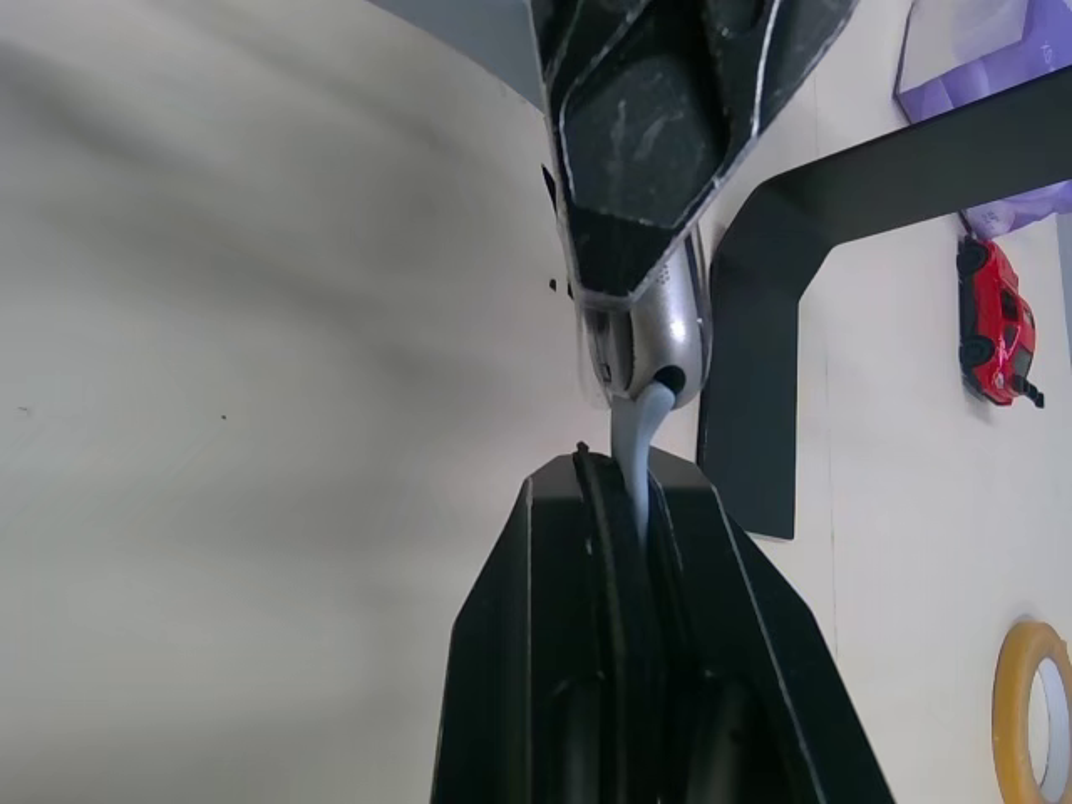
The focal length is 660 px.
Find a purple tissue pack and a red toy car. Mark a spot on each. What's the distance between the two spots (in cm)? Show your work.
Purple tissue pack: pixel (968, 49), depth ≈ 31.3 cm
Red toy car: pixel (995, 314), depth ≈ 36.0 cm
Gap across the image ≈ 13.1 cm
Depth gap = 36.0 - 31.3 = 4.7 cm
Total distance = sqrt(gap across the image^2 + depth gap^2) = sqrt(13.1^2 + 4.7^2) = 13.9 cm
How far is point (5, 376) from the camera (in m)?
0.098
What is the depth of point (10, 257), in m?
0.100
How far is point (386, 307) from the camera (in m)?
0.140
